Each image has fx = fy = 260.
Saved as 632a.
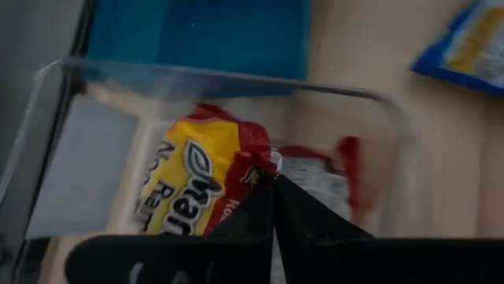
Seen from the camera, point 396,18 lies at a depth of 20.4 centimeters.
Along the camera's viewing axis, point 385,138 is 19.0 centimeters out.
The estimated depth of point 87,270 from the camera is 3.5 centimeters.
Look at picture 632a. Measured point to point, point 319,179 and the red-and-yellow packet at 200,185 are 7.2 centimeters apart.
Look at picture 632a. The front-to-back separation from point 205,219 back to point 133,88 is 15.1 centimeters.
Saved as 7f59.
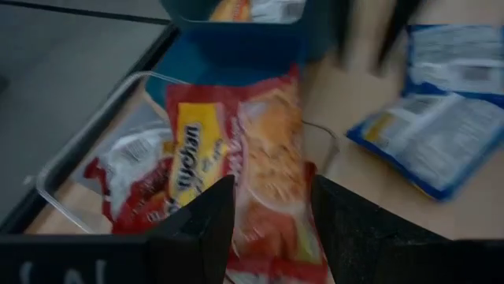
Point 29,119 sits 189.4 centimeters from the camera.
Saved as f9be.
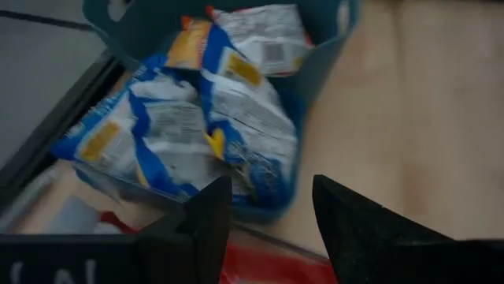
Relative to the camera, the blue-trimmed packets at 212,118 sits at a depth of 17.6 centimeters.
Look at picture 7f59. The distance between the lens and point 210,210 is 7.3 centimeters.
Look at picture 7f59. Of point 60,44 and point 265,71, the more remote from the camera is point 60,44.
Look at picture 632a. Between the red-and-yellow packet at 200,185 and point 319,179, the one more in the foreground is the red-and-yellow packet at 200,185.
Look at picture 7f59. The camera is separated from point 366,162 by 29.4 centimeters.
